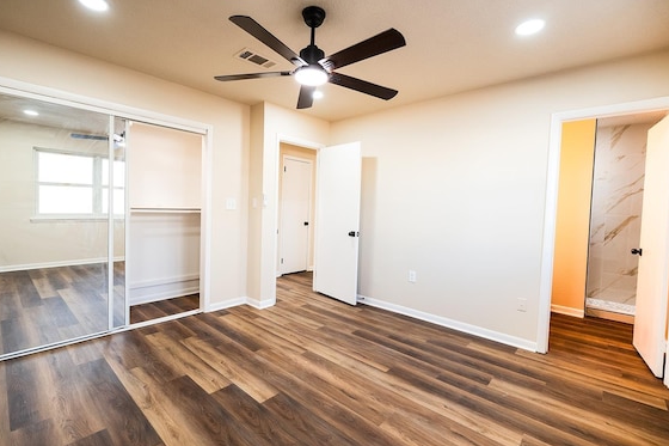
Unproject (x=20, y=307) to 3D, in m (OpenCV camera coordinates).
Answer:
(-2.83, 0.76, 2.60)

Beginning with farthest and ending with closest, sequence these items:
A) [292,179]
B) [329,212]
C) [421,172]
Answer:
[292,179] > [329,212] > [421,172]

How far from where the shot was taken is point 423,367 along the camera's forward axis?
260cm

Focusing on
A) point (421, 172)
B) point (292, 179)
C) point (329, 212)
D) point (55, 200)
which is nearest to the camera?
point (55, 200)

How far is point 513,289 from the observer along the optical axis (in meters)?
3.12

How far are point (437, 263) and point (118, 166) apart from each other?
11.5ft

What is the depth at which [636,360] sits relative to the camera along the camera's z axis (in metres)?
2.94

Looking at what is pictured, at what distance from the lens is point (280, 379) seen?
2304 millimetres

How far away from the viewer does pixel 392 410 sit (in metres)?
2.04

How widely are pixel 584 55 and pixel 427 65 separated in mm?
1188

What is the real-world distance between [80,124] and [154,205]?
151 cm

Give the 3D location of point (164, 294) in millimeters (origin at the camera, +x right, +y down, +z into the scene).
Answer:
(-2300, 958, 3993)

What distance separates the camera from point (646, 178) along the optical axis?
3065 millimetres

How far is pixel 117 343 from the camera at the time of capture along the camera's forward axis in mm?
2714

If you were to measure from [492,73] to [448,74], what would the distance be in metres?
0.38

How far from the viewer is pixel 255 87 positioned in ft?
10.6

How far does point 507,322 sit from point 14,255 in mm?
4479

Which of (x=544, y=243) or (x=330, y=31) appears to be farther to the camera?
(x=544, y=243)

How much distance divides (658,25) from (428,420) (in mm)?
2967

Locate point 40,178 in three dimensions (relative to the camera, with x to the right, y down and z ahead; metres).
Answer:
(-2.54, -0.38, 2.46)

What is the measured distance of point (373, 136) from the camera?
4123 millimetres

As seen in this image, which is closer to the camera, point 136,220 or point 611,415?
point 611,415

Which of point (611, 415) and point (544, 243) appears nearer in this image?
point (611, 415)
